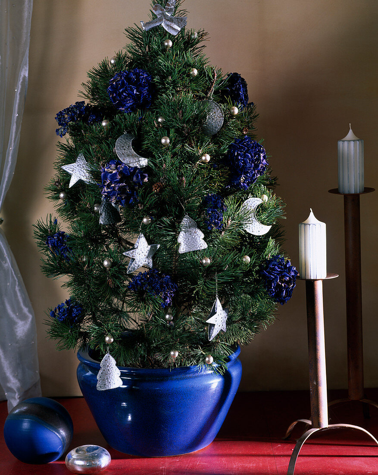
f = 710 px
> Give me the width of the silver crescent moon ornament near (x=252, y=218), please. I need it in metres. Answer in JSON.
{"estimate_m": 0.05}
> What is the longest dimension of the white pillar candle near (x=350, y=164)? I need it in metres. Answer in JSON.
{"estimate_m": 0.14}
> Width across the white pillar candle near (x=350, y=164), please. I need it in metres. Answer in JSON.
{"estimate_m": 0.05}
> how far is the blue glass ball near (x=38, y=431) from the blue ceramic pot near (x=160, y=406) in real life
I need it in metres. Answer in JSON.
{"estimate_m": 0.23}
> From end to end, how long is the silver star ornament near (x=217, y=319)? I need it in metres. Answer in JSON.
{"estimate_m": 0.08}
> Camera-to-silver crescent moon ornament near (x=252, y=218) range? I need it in metres. Answer in JSON.
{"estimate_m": 1.28}
